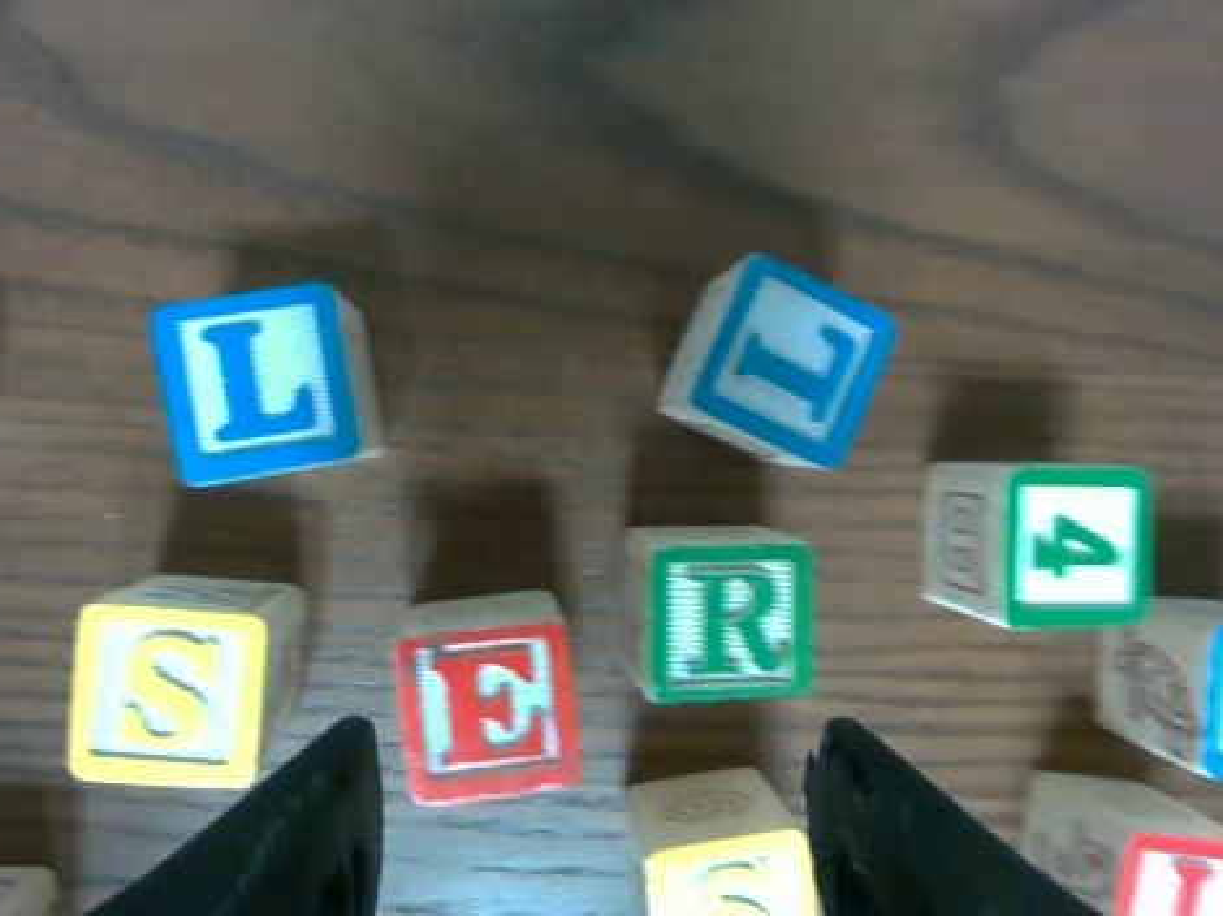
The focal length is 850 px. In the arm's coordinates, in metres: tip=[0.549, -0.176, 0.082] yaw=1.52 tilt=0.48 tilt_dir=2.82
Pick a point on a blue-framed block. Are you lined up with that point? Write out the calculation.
Blue-framed block: at (297, 308)
Where the gripper would land: (542, 666)
Error right in the picture ~ -0.042 m
Error up in the picture ~ 0.060 m
Picture right, in the arm's axes = (cos(yaw), sin(yaw)) = (cos(1.52), sin(1.52)) = (0.051, 0.999)
Picture up, in the arm's axes = (-sin(yaw), cos(yaw)) = (-0.999, 0.051)
Move = error right * picture right + error up * picture up = -0.042 * (0.051, 0.999) + 0.060 * (-0.999, 0.051) = (-0.062, -0.039) m
New position = tip + move = (0.549, -0.176) + (-0.062, -0.039) = (0.487, -0.215) m
Length of the move = sqrt((-0.062)**2 + (-0.039)**2) = 0.073 m
Lined up (within 0.02 m)? 0.073 >= 0.02, so no
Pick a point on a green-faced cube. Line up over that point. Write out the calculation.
Green-faced cube: at (1036, 529)
Where the gripper would land: (542, 666)
Error right in the picture ~ 0.091 m
Error up in the picture ~ 0.024 m
Picture right, in the arm's axes = (cos(yaw), sin(yaw)) = (cos(1.52), sin(1.52)) = (0.051, 0.999)
Picture up, in the arm's axes = (-sin(yaw), cos(yaw)) = (-0.999, 0.051)
Move = error right * picture right + error up * picture up = 0.091 * (0.051, 0.999) + 0.024 * (-0.999, 0.051) = (-0.019, 0.092) m
New position = tip + move = (0.549, -0.176) + (-0.019, 0.092) = (0.530, -0.084) m
Length of the move = sqrt((-0.019)**2 + 0.092**2) = 0.094 m
Lined up before moving (within 0.02 m)? 0.094 >= 0.02, so no
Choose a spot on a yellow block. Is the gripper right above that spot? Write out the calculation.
Yellow block: at (170, 662)
Where the gripper would land: (542, 666)
Error right in the picture ~ -0.062 m
Error up in the picture ~ 0.001 m
Picture right, in the arm's axes = (cos(yaw), sin(yaw)) = (cos(1.52), sin(1.52)) = (0.051, 0.999)
Picture up, in the arm's axes = (-sin(yaw), cos(yaw)) = (-0.999, 0.051)
Move = error right * picture right + error up * picture up = -0.062 * (0.051, 0.999) + 0.001 * (-0.999, 0.051) = (-0.004, -0.062) m
New position = tip + move = (0.549, -0.176) + (-0.004, -0.062) = (0.545, -0.238) m
Length of the move = sqrt((-0.004)**2 + (-0.062)**2) = 0.062 m
Lined up (within 0.02 m)? 0.062 >= 0.02, so no
